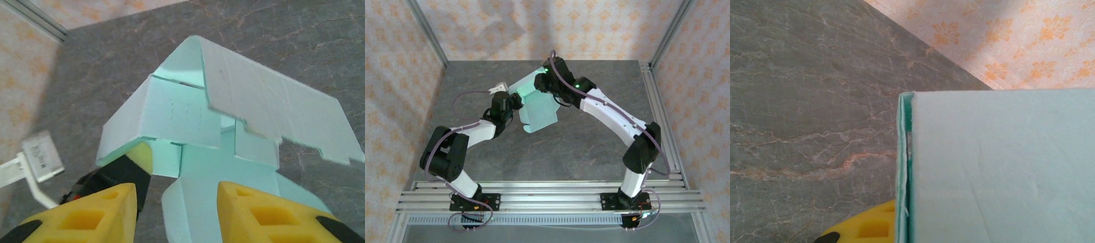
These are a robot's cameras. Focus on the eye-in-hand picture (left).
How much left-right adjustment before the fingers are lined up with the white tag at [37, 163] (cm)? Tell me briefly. Best guess: 11.7 centimetres to the left.
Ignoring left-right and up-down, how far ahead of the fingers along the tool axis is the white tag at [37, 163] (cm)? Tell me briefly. 8.7 centimetres more.
